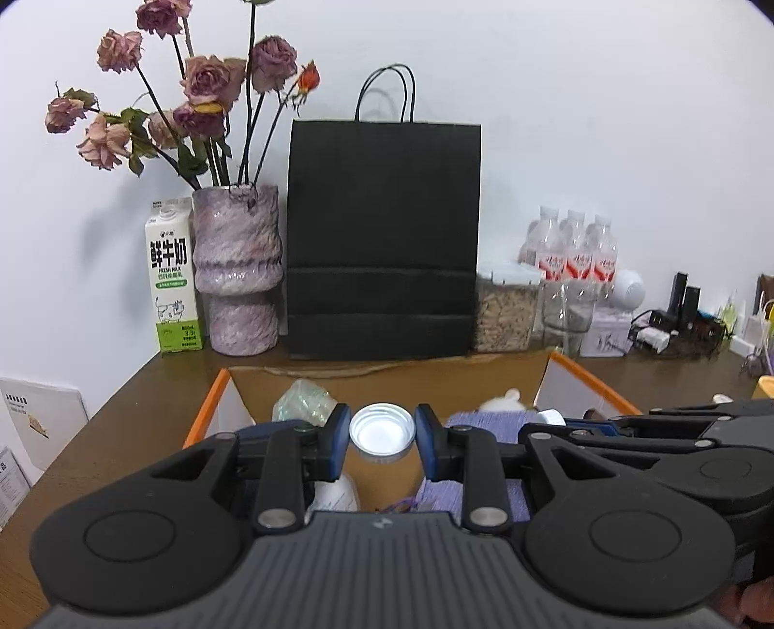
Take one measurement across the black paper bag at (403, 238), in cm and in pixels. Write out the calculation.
Actual size: about 24.6 cm
Opposite edges: (287, 234), (477, 242)
Size in the image = sqrt((477 - 287)^2 + (242 - 234)^2) = 190 px
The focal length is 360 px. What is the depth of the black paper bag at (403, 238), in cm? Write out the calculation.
Depth = focal length * actual size / size in the image = 360 * 24.6 / 190 = 46.6 cm
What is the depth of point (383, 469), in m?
0.283
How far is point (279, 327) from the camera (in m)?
0.546
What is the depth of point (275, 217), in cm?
46.6
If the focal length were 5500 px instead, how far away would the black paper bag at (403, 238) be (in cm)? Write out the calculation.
Depth = focal length * actual size / size in the image = 5500 * 24.6 / 190 = 712.1 cm
